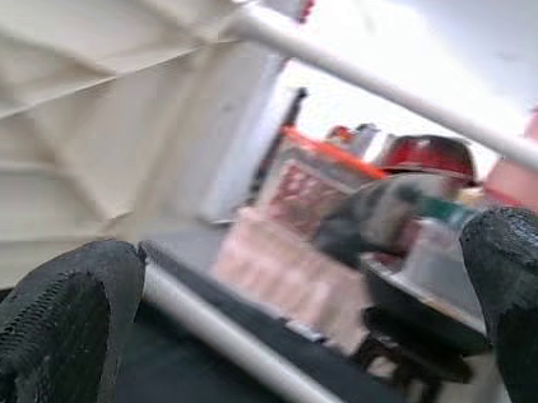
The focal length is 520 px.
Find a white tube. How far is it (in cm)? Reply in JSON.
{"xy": [166, 292], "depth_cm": 61.4}
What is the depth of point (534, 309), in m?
0.07
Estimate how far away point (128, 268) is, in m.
0.09
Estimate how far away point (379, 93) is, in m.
0.56
